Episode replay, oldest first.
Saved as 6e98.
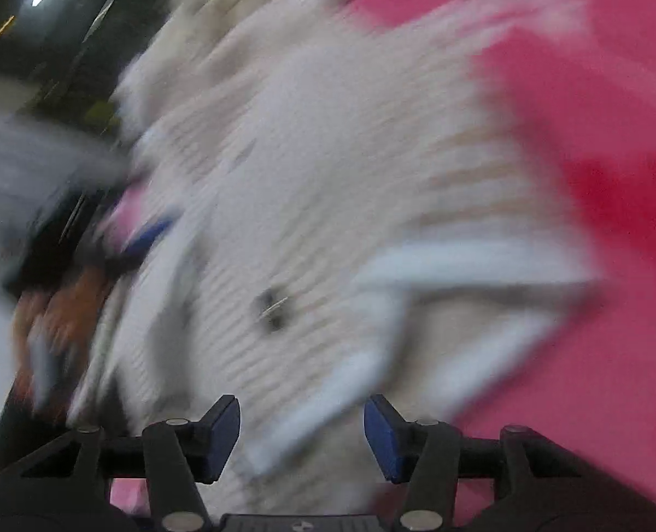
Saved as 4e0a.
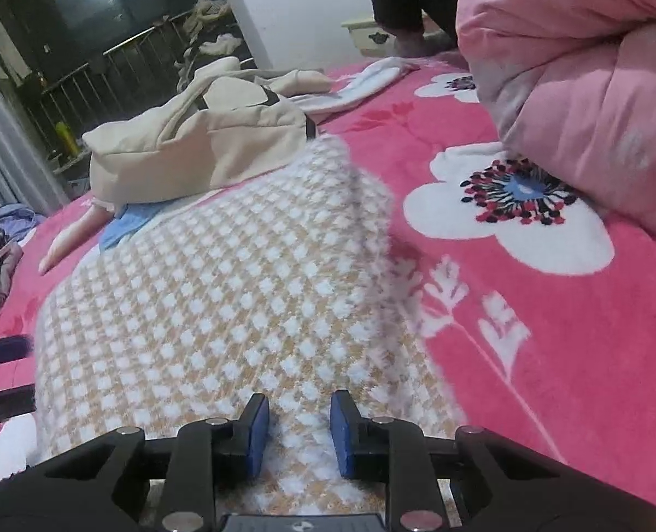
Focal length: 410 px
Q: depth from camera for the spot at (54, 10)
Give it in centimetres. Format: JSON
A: {"estimate_cm": 220.4}
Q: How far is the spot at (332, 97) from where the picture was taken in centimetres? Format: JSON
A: {"estimate_cm": 67.1}
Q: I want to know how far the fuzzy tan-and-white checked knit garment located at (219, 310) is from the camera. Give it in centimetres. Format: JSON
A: {"estimate_cm": 18.2}
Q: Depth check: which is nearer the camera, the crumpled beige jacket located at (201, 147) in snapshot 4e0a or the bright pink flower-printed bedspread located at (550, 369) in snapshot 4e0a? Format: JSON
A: {"estimate": "bright pink flower-printed bedspread"}
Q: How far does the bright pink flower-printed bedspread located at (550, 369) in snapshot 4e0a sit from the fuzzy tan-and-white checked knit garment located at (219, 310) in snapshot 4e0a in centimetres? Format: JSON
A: {"estimate_cm": 17.5}
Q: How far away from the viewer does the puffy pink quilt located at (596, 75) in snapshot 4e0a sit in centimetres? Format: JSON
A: {"estimate_cm": 22.5}
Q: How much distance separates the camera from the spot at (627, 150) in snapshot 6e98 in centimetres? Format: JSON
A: {"estimate_cm": 13.0}
